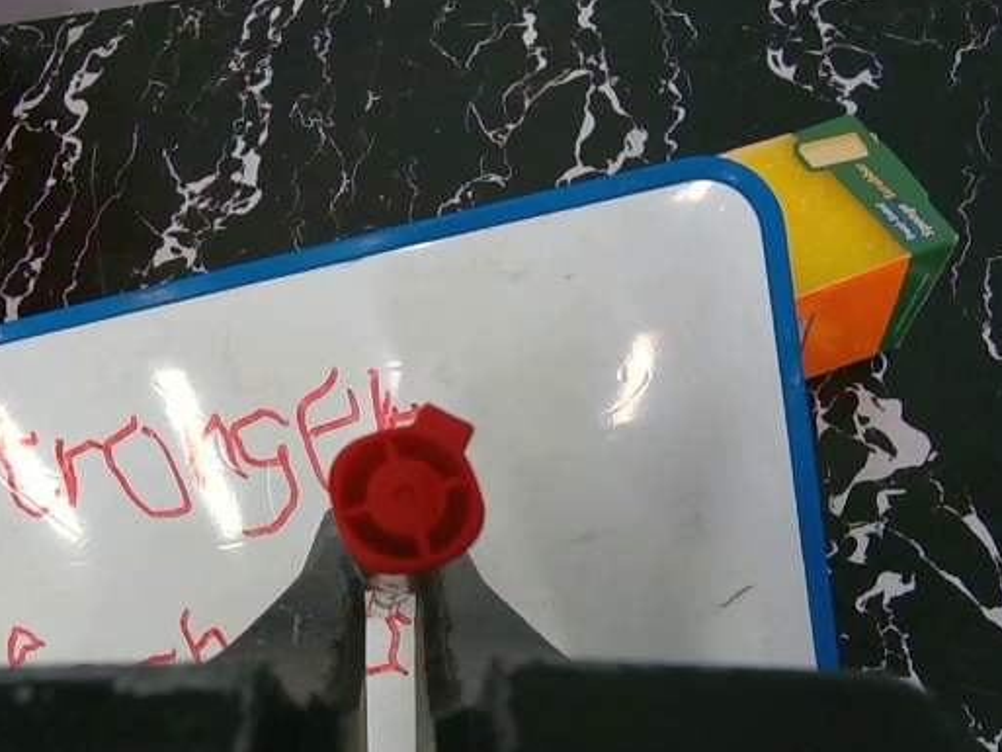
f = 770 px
Relative to the camera, the whiteboard sits at a depth of 23 cm.
The camera is separated from the red-capped marker by 8 cm.
